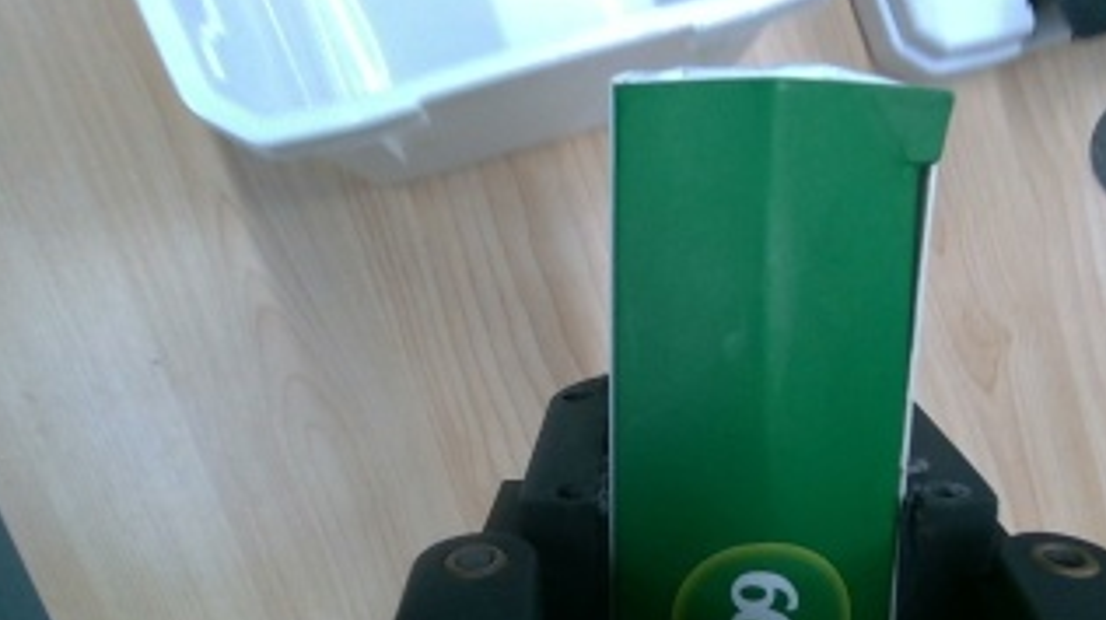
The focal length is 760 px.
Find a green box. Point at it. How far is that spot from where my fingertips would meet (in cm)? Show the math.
Where the fingertips would meet: pixel (723, 443), depth ≈ 11.2 cm
Green box: pixel (771, 162), depth ≈ 6.6 cm
Ahead = object depth - fingertip depth = 6.6 - 11.2 = -4.6 cm
Right of the fingertips ≈ 0.1 cm
Down from the fingertips ≈ -2.7 cm
Straight-line distance = √(ahead² + right² + down²) = √((-4.6)² + 0.1² + (-2.7)²) = 5.3 cm
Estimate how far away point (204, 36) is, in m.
0.188
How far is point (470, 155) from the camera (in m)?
0.288
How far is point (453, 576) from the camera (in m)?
0.071
